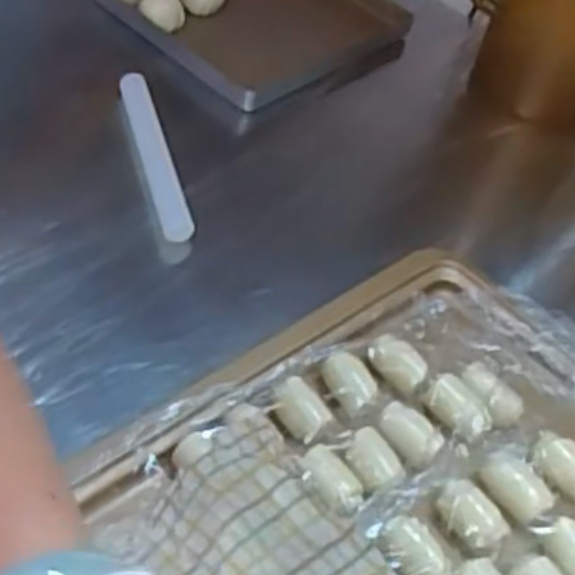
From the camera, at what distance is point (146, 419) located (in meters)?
0.641

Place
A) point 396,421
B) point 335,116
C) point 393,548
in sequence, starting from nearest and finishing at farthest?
point 393,548, point 396,421, point 335,116

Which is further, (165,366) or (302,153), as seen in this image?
(302,153)

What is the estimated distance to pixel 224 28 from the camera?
1.047 m

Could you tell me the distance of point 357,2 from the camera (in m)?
1.086

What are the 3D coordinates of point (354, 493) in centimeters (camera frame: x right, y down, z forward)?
(4.1, 13.4, 64.1)

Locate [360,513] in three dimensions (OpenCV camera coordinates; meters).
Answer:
(0.044, 0.144, 0.632)

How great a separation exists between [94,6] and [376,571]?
2.257 ft

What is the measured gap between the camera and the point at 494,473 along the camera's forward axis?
0.672m

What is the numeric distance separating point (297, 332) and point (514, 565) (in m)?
0.209

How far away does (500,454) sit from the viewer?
0.683 m

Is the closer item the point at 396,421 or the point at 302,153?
the point at 396,421

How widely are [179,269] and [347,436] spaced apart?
212 millimetres

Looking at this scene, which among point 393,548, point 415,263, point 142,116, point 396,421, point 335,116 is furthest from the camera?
point 335,116

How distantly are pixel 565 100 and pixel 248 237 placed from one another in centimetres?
42.5

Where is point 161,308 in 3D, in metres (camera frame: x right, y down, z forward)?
(-0.104, 0.017, 0.751)

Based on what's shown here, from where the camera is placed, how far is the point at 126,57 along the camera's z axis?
1003 millimetres

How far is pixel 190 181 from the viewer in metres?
0.862

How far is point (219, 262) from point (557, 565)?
33.7 cm

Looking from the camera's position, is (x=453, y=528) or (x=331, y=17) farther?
(x=331, y=17)

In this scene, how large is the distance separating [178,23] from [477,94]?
0.355 m

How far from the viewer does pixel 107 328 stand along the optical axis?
28.67 inches

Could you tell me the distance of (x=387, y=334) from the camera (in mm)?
736
